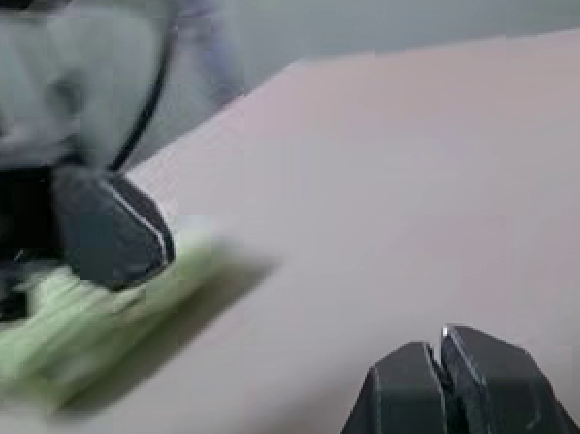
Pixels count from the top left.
closer to camera (the spot at (37, 193) vs the spot at (142, 230)):
spot at (142, 230)
farthest of the spot at (119, 197) and the spot at (521, 375):
spot at (119, 197)
nearest to cam (the spot at (462, 355)|the spot at (62, 261)):
spot at (462, 355)
the spot at (119, 197) → the spot at (521, 375) length (inches):
5.2
range to the spot at (50, 248) (inches):
8.7
